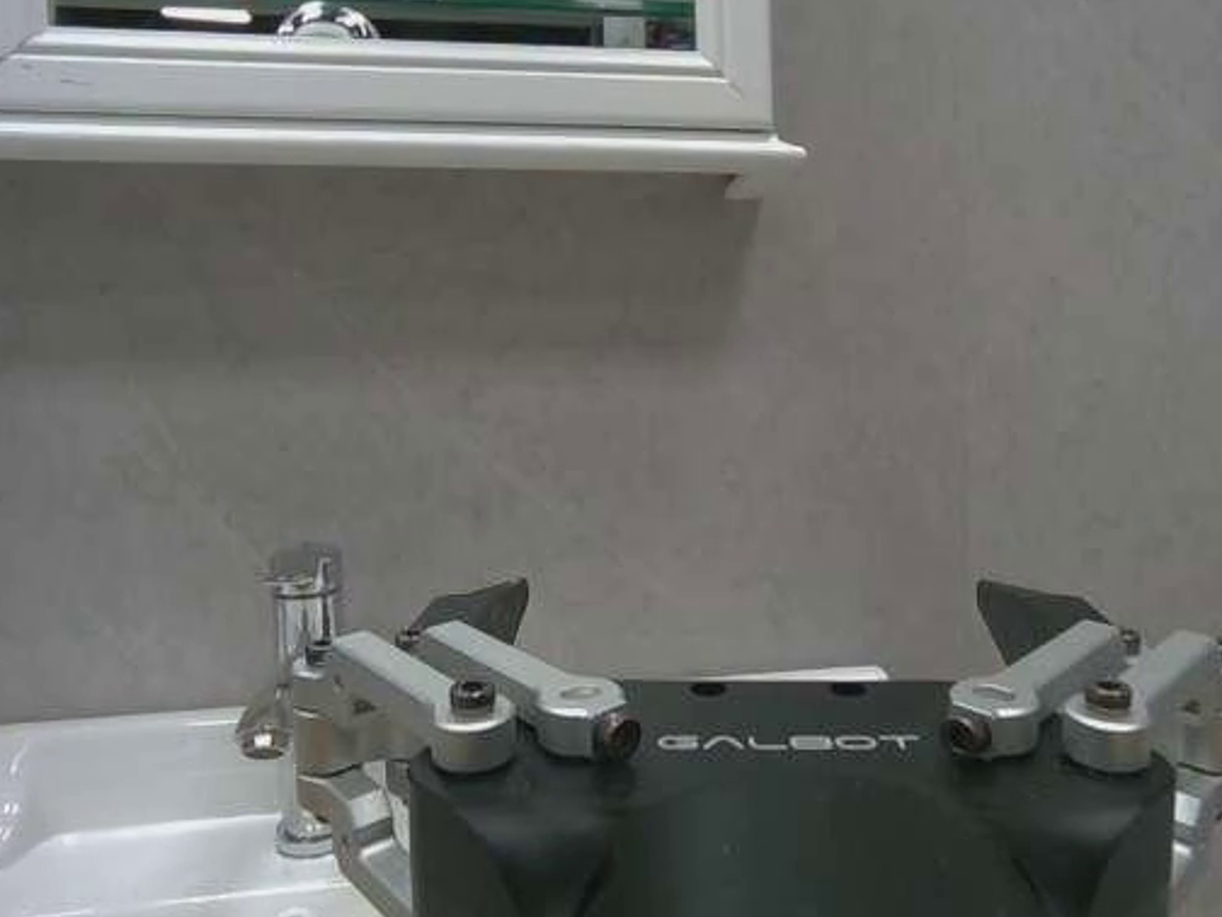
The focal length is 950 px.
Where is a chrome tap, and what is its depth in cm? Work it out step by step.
Location: (301, 578)
Opposite edges: (281, 849), (294, 546)
Span in pixels = √((294 - 281)² + (849 - 546)²) = 303 px
Actual span ≈ 19.7 cm
Depth = focal length × actual span / span in pixels = 950 × 19.7 / 303 = 61.8 cm
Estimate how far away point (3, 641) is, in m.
0.637
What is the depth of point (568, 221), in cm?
70.2
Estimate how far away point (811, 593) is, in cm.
73.6
